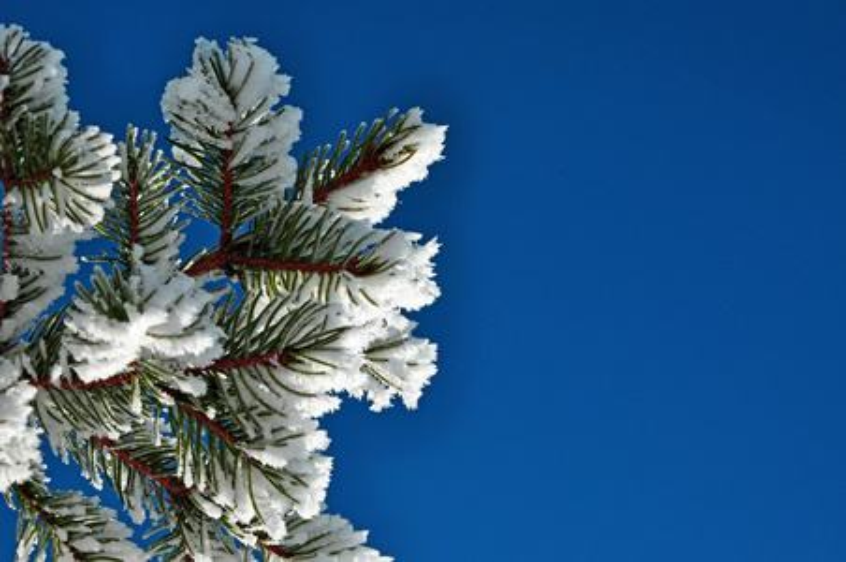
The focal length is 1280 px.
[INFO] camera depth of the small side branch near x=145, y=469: 0.50 m
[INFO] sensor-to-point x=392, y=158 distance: 0.51 m
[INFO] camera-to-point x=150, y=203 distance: 0.49 m
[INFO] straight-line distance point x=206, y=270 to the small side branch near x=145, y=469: 0.08 m
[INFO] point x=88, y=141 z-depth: 0.44 m
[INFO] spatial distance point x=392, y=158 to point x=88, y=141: 0.12 m
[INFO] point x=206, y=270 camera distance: 0.50 m
